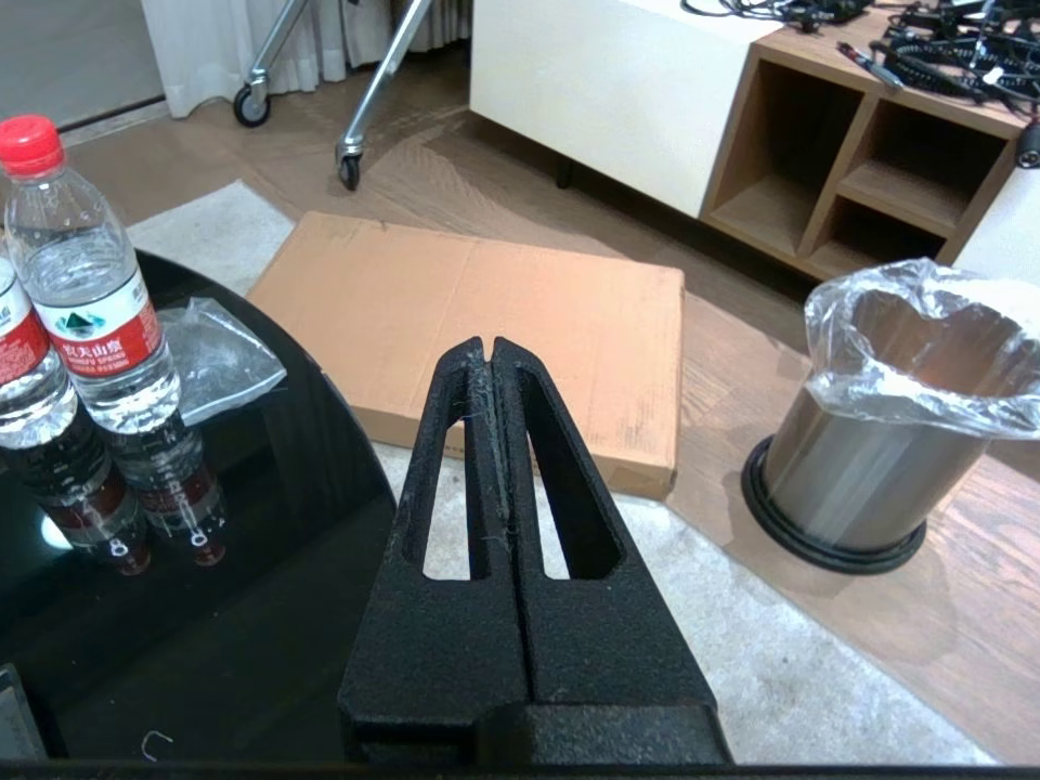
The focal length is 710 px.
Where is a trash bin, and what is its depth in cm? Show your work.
Pixel: (963, 359)
Endpoints: (834, 280), (971, 467)
Size in pixels = √((971 − 834)² + (467 − 280)²) = 232 px
Actual size ≈ 25.1 cm
Distance from the camera = focal length × actual size / size in pixels = 710 × 25.1 / 232 = 76.8 cm
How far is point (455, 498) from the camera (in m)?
0.995
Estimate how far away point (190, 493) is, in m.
0.449
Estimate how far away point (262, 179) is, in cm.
164.5
